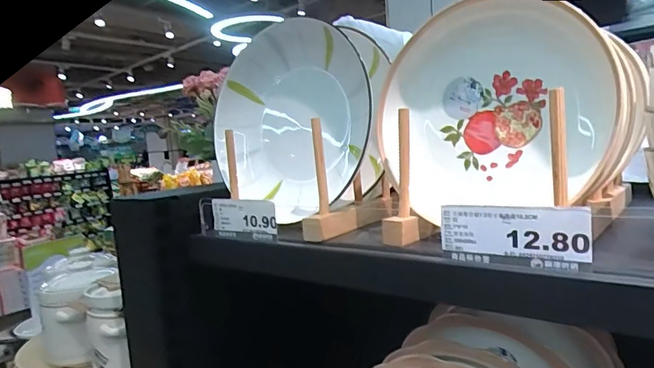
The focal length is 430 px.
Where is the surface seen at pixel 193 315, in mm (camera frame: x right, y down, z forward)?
(-150, 148, 481)

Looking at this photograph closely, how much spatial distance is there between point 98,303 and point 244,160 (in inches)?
11.58

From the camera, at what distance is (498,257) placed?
0.28m

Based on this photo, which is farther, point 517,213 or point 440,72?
point 440,72

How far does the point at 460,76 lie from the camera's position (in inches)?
13.95

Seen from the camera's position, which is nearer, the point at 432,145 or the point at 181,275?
the point at 432,145

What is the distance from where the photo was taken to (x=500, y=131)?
1.100 feet

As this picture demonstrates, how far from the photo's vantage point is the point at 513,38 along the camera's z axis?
31.9cm

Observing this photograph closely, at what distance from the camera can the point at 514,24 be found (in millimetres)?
314

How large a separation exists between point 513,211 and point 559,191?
0.03 metres

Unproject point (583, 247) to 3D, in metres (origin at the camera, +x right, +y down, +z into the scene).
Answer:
(0.152, 0.038, 0.253)

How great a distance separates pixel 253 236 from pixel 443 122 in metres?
0.21

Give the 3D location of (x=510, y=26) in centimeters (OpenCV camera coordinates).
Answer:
(13.6, -11.6, 31.6)

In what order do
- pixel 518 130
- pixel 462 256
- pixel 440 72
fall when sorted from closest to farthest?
pixel 462 256
pixel 518 130
pixel 440 72

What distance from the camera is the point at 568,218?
0.841 ft

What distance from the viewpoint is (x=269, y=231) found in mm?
405

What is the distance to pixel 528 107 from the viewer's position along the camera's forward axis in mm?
323

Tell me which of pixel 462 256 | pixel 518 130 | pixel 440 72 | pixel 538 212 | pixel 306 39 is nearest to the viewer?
pixel 538 212

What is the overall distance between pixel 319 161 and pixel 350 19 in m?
0.23

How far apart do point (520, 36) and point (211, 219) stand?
0.34 m

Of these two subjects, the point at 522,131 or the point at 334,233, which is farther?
the point at 334,233

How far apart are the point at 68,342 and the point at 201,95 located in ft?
1.44

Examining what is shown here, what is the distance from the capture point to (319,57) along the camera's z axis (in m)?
0.44
